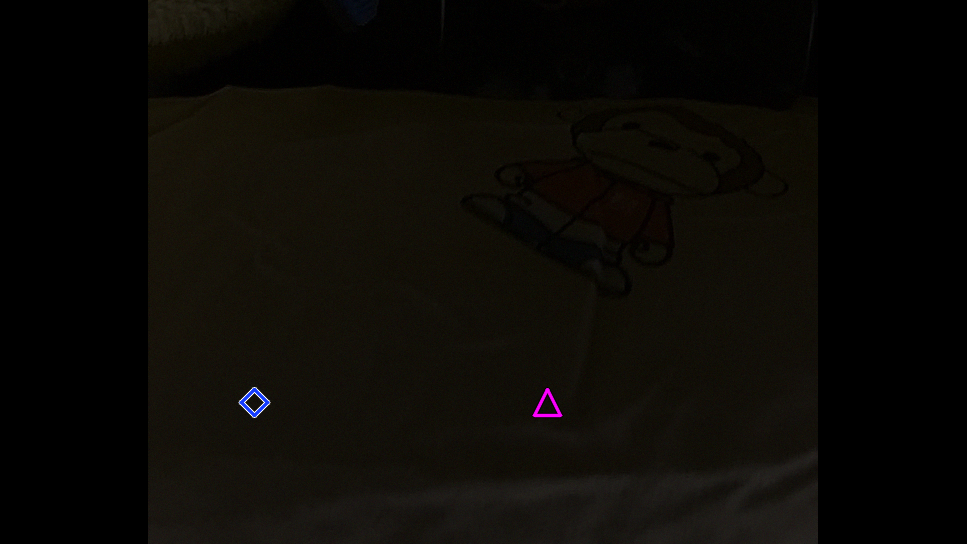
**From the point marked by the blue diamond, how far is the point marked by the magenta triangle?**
About 5.4 cm, straight-line.

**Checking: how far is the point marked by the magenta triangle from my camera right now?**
About 10.9 cm.

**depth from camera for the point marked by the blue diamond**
10.2 cm or so.

